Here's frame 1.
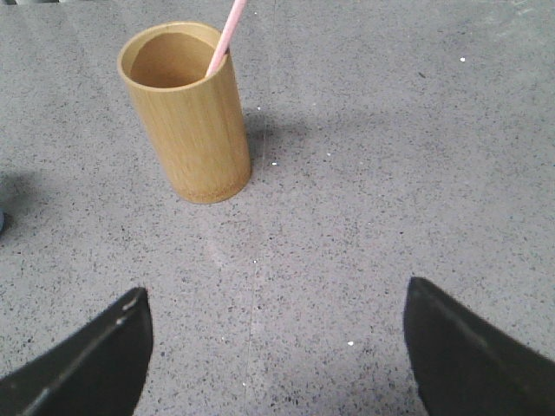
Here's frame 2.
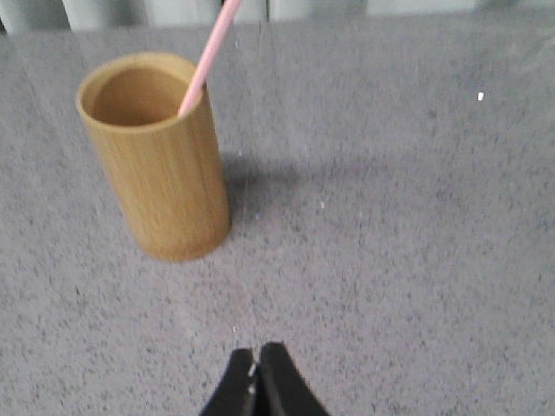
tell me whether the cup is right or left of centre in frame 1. Left.
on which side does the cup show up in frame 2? Left.
